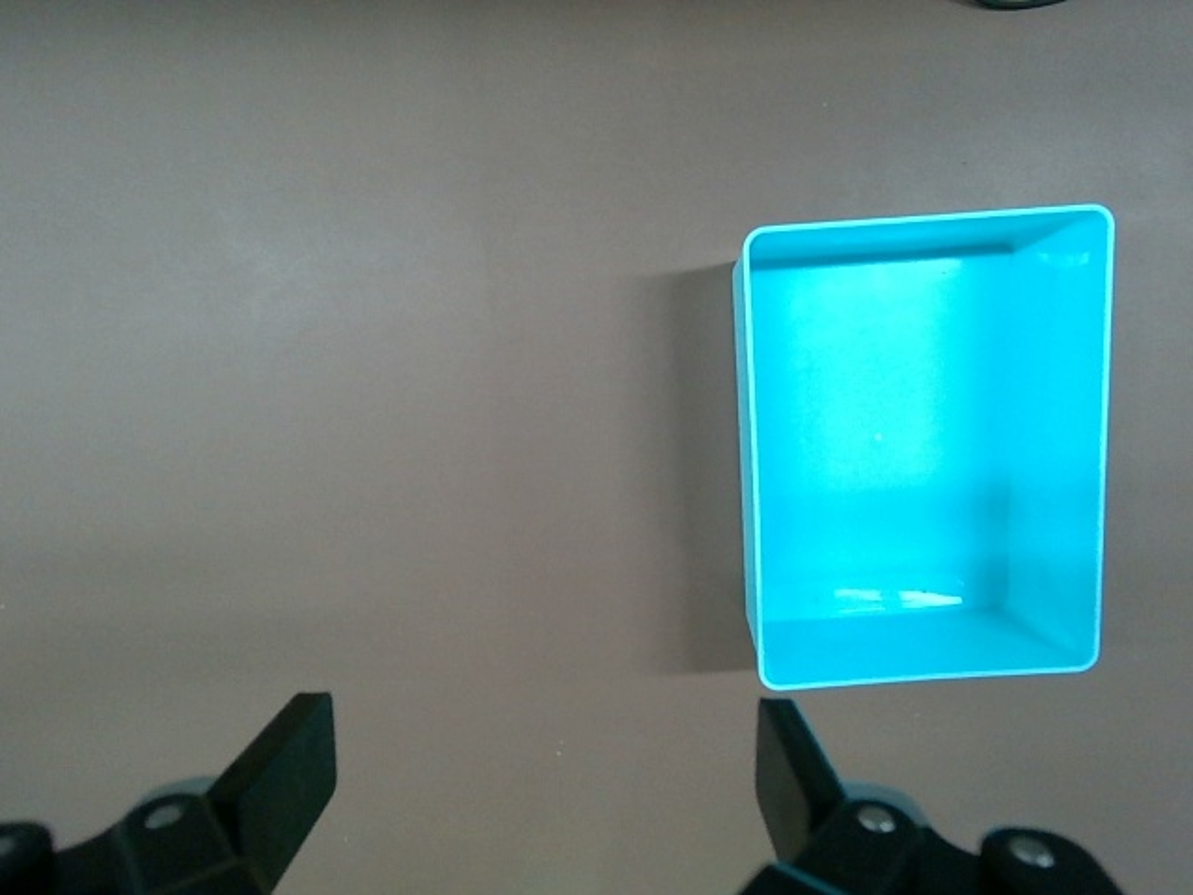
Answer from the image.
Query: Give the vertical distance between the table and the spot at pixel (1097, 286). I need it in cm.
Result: 8.7
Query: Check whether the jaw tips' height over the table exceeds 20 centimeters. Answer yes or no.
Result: Yes.
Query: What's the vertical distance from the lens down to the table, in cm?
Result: 58.4
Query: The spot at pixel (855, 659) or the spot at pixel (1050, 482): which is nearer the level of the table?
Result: spot at pixel (1050, 482)
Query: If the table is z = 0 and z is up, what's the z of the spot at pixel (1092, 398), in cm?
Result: 8.9
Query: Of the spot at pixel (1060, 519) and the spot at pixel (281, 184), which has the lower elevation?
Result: spot at pixel (281, 184)
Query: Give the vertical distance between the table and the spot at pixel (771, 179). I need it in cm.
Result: 0.0
